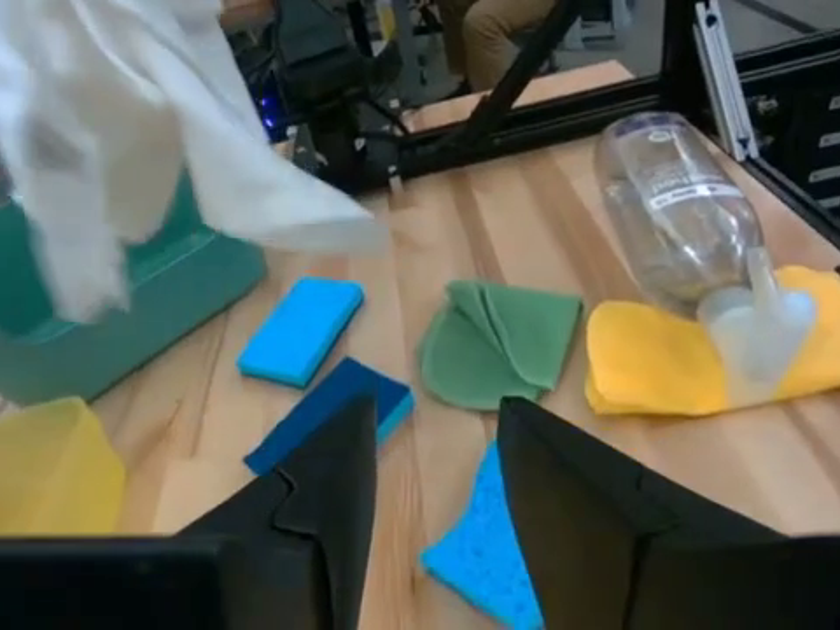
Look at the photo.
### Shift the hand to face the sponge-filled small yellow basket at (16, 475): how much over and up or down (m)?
0.279 meters left and 0.185 meters down

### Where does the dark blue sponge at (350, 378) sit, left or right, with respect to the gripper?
Left

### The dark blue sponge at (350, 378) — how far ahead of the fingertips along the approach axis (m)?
0.262 meters

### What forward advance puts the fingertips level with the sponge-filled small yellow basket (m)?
0.242 meters

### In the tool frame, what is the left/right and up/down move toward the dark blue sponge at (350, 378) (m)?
0.040 meters left and 0.118 meters down

